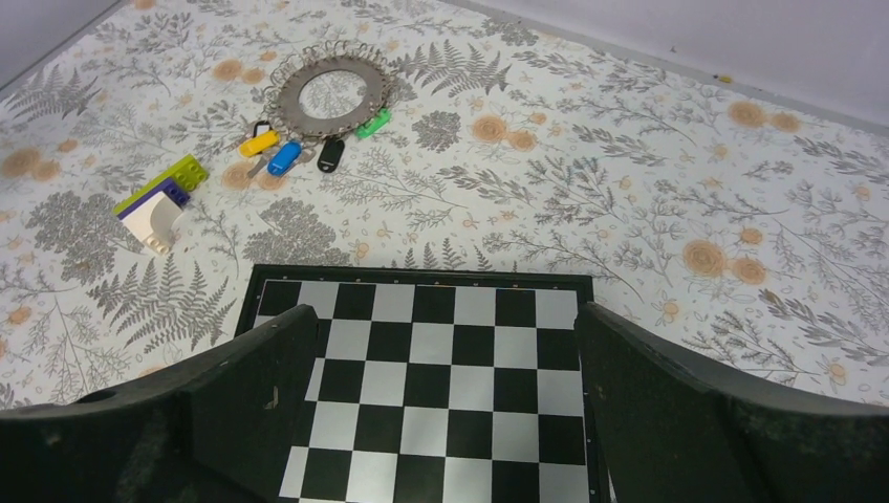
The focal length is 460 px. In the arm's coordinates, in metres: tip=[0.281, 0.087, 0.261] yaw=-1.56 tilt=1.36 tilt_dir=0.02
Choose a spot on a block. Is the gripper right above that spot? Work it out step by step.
Block: pixel (155, 214)
Spot straight below the gripper: (468, 420)
Offset right in the image ~ -0.316 m
Offset up in the image ~ 0.200 m
Image right, in the arm's axes = (cos(yaw), sin(yaw)) = (cos(-1.56), sin(-1.56)) = (0.011, -1.000)
Image up, in the arm's axes = (-sin(yaw), cos(yaw)) = (1.000, 0.011)
Move = offset right * image right + offset up * image up = -0.316 * (0.011, -1.000) + 0.200 * (1.000, 0.011) = (0.197, 0.318) m
Goal = tip + move = (0.281, 0.087) + (0.197, 0.318) = (0.478, 0.405) m
Distance to move = sqrt(0.197**2 + 0.318**2) = 0.374 m
Lined up (within 0.02 m)? 0.374 >= 0.02, so no
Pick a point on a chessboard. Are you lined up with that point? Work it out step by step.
Chessboard: pixel (446, 416)
Spot straight below the gripper: (468, 420)
Offset right in the image ~ -0.018 m
Offset up in the image ~ 0.003 m
Image right, in the arm's axes = (cos(yaw), sin(yaw)) = (cos(-1.56), sin(-1.56)) = (0.011, -1.000)
Image up, in the arm's axes = (-sin(yaw), cos(yaw)) = (1.000, 0.011)
Move = offset right * image right + offset up * image up = -0.018 * (0.011, -1.000) + 0.003 * (1.000, 0.011) = (0.003, 0.018) m
Goal = tip + move = (0.281, 0.087) + (0.003, 0.018) = (0.284, 0.105) m
Distance to move = sqrt(0.003**2 + 0.018**2) = 0.018 m
Lined up (within 0.02 m)? 0.018 < 0.02, so yes
